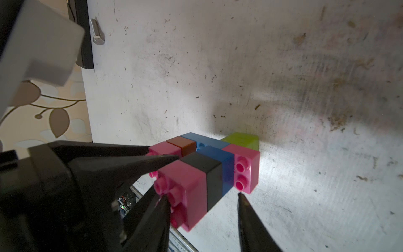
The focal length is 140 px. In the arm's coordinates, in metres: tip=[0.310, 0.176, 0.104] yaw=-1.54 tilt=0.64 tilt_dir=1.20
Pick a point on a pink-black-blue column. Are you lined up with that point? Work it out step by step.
Pink-black-blue column: at (202, 178)
Where the gripper would land, going straight down: (209, 199)
Gap right in the picture ≈ -0.005 m
Gap up in the picture ≈ 0.013 m
Picture right, in the arm's axes = (cos(yaw), sin(yaw)) = (cos(-1.54), sin(-1.54)) = (0.031, -1.000)
Picture up, in the arm's axes = (-sin(yaw), cos(yaw)) = (1.000, 0.031)
Move = gap right × picture right + gap up × picture up = -0.005 × (0.031, -1.000) + 0.013 × (1.000, 0.031) = (0.013, 0.005) m
New position = tip + move = (0.310, 0.176) + (0.013, 0.005) = (0.323, 0.181) m
Length of the move = √(0.013² + 0.005²) = 0.014 m
Lined up (within 0.02 m)? 0.014 < 0.02, so yes
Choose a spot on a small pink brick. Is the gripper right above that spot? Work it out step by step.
Small pink brick: at (247, 167)
Where the gripper would land, going straight down: (209, 199)
Gap right in the picture ≈ 0.013 m
Gap up in the picture ≈ 0.008 m
Picture right, in the arm's axes = (cos(yaw), sin(yaw)) = (cos(-1.54), sin(-1.54)) = (0.031, -1.000)
Picture up, in the arm's axes = (-sin(yaw), cos(yaw)) = (1.000, 0.031)
Move = gap right × picture right + gap up × picture up = 0.013 × (0.031, -1.000) + 0.008 × (1.000, 0.031) = (0.008, -0.013) m
New position = tip + move = (0.310, 0.176) + (0.008, -0.013) = (0.318, 0.163) m
Length of the move = √(0.008² + (-0.013)²) = 0.015 m
Lined up (within 0.02 m)? 0.015 < 0.02, so yes
